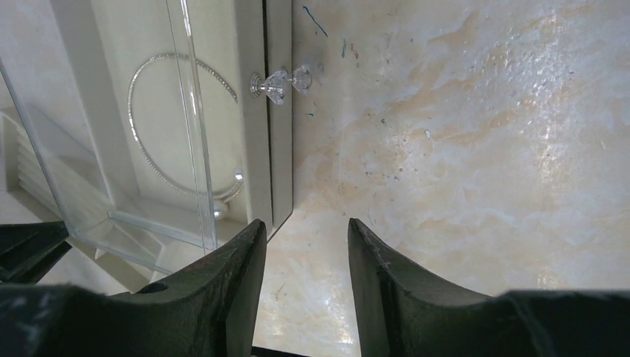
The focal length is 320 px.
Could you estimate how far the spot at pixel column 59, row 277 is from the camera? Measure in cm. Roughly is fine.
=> That's 53cm.
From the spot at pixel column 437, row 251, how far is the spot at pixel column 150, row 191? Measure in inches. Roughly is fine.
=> ~9in
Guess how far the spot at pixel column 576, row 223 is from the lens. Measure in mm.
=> Close to 201mm.
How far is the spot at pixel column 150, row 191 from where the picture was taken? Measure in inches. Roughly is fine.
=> Estimated at 11in.
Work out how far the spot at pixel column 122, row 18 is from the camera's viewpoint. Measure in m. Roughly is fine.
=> Maybe 0.21m.
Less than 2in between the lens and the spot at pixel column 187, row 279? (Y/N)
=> N
